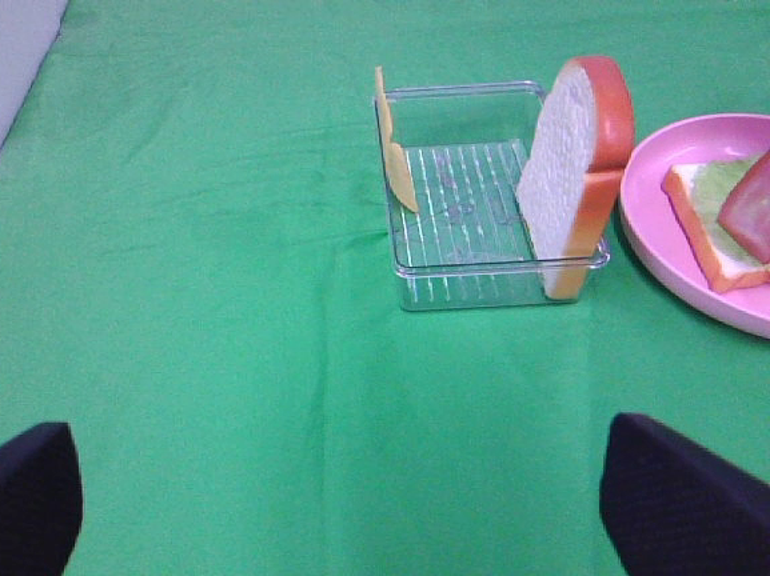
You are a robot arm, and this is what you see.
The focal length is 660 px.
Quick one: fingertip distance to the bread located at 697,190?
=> Roughly 447 millimetres.
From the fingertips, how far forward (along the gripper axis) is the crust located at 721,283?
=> Estimated 303 millimetres.
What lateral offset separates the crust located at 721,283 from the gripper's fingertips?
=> Maybe 253 millimetres to the right.
